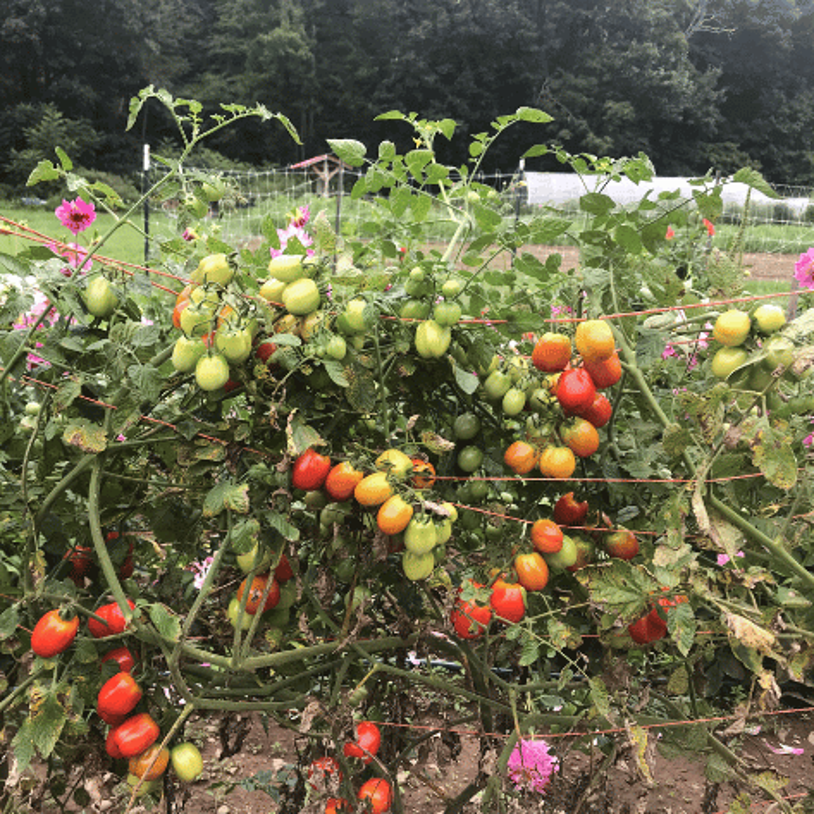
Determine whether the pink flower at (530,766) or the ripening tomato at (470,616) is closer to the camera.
It's the ripening tomato.
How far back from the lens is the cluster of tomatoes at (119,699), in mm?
Maybe 1209 mm.
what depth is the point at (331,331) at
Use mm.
Approximately 1158 mm.
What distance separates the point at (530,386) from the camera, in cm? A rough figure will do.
The camera is 122 cm from the point at (530,386).
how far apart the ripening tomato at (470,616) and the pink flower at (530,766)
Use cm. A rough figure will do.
Looks like 48 cm.
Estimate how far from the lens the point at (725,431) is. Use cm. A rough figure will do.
Roughly 111 cm.
